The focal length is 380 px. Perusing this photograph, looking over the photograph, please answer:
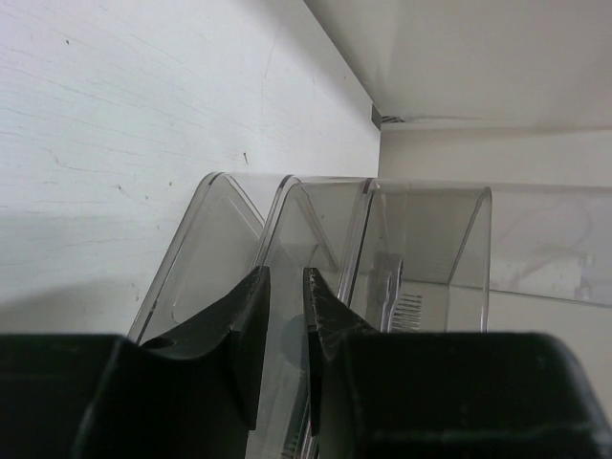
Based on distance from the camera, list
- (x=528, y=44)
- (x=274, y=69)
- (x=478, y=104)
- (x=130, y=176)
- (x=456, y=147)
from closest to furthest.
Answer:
(x=130, y=176) → (x=274, y=69) → (x=528, y=44) → (x=478, y=104) → (x=456, y=147)

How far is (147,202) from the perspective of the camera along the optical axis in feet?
0.673

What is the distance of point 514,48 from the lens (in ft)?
1.525

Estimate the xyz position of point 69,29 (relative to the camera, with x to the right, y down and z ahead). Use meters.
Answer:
(-0.096, -0.085, 0.155)

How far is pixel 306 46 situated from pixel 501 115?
541 mm

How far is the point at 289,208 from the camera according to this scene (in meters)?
0.223

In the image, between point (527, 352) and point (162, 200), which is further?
point (162, 200)

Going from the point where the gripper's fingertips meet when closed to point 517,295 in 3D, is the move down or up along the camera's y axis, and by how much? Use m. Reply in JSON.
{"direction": "down", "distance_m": 0.124}

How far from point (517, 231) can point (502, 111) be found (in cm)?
27.6

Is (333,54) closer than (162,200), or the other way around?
(162,200)

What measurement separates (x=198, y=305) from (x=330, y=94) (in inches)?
13.45

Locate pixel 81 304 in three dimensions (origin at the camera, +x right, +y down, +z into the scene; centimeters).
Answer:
(-10.1, 3.3, 17.3)

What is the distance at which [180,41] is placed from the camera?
8.55 inches

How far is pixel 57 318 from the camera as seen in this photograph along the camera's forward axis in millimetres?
162

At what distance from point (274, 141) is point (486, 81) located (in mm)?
427

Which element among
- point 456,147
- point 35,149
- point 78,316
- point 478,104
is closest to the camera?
point 35,149

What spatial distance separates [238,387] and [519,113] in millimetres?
831

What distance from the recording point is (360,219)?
20.6 cm

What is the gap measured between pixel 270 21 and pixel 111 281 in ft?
0.819

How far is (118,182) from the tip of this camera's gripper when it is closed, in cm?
10.1

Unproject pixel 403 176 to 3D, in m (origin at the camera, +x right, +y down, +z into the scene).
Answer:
(0.259, -0.141, 0.932)

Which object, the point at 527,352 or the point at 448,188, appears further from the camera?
the point at 448,188

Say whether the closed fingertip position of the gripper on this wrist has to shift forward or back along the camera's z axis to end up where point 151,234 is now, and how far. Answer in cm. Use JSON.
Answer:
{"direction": "forward", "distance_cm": 6.1}

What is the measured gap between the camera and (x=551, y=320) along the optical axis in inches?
32.22

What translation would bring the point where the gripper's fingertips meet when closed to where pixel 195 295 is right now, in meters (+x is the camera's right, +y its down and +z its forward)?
(-0.062, 0.024, 0.097)

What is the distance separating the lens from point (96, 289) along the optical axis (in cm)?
17.9

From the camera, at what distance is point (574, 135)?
78.2 centimetres
